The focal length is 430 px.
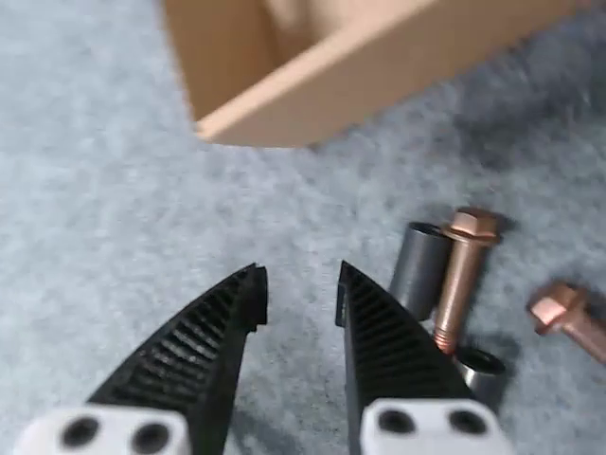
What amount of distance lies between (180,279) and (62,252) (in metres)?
0.117

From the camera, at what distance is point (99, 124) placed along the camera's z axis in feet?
0.801

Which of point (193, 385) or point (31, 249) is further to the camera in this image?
point (31, 249)

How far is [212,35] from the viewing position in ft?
0.482

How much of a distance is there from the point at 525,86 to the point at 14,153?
323 millimetres

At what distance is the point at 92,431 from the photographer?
76mm

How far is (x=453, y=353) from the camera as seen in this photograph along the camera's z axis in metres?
0.151

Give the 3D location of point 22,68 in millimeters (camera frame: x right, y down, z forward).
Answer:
(-180, -101, 282)

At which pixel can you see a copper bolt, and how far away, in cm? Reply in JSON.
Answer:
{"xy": [460, 265], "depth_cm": 14.2}

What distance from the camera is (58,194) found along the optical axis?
0.931 feet

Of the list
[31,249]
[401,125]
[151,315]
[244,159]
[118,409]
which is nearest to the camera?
[118,409]

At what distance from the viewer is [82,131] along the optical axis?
0.836ft

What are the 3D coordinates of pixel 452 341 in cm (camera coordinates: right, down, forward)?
(5.4, 4.1, 15.0)

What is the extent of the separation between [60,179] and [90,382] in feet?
0.472

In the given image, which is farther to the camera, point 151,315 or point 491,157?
point 151,315

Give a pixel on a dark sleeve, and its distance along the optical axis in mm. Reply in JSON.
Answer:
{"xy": [418, 256], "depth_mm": 146}

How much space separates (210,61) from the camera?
142mm

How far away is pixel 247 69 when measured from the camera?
157mm
